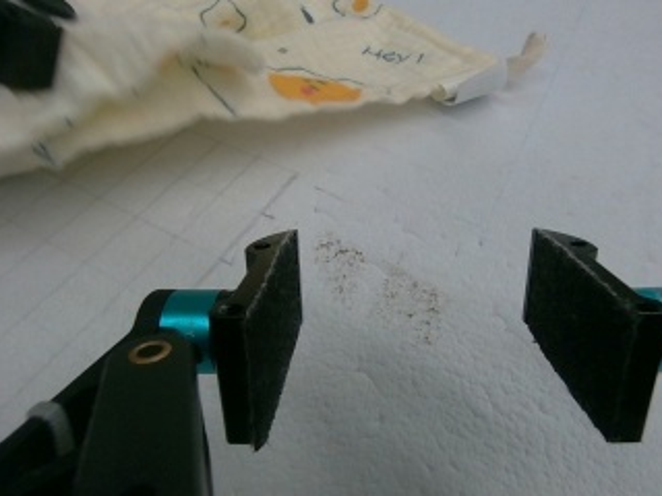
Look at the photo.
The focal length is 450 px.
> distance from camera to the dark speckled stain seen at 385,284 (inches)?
5.9 in.
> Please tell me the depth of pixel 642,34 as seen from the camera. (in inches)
9.6 in.
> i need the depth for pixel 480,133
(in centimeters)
19.5 cm.
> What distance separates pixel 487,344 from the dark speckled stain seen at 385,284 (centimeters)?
3.7 cm.
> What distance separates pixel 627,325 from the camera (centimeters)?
6.2 cm.
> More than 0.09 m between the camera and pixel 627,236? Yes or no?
Yes.
